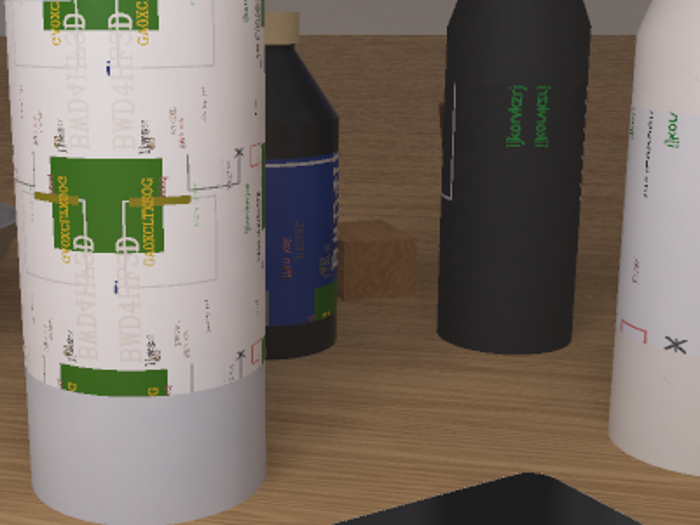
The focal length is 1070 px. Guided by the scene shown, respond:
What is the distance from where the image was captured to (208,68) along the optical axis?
288 mm

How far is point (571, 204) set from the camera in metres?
0.468

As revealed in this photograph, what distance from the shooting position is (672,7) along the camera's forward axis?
0.339 m

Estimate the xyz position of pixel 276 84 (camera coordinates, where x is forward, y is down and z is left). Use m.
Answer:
(0.441, -0.073, 0.030)

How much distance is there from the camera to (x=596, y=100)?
5.477 feet

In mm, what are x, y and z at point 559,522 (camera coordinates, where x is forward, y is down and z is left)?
(305, 72, -57)

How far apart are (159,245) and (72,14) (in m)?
0.066

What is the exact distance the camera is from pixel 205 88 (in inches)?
11.36

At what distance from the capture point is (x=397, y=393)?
0.423m

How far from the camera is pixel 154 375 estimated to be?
30.0 centimetres

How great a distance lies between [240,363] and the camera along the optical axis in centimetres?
31.7

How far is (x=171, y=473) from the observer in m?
0.309

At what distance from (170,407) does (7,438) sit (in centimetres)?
9.7

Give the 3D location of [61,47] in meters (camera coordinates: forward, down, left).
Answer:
(0.280, -0.057, 0.077)
